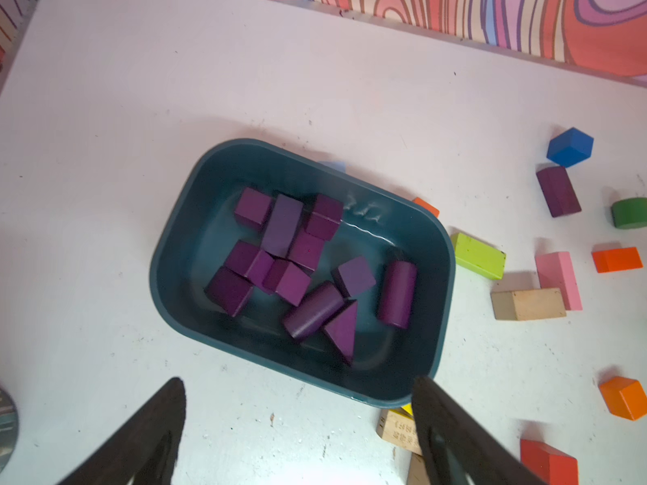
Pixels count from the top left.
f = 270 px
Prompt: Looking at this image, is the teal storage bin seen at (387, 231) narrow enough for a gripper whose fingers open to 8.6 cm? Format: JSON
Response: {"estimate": false}

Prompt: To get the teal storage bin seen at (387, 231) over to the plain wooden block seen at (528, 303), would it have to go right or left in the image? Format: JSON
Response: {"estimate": "right"}

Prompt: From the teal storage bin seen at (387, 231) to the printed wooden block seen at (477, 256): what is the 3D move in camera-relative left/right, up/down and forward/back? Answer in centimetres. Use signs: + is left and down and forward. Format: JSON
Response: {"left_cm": -10.2, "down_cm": 2.6, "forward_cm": 0.8}

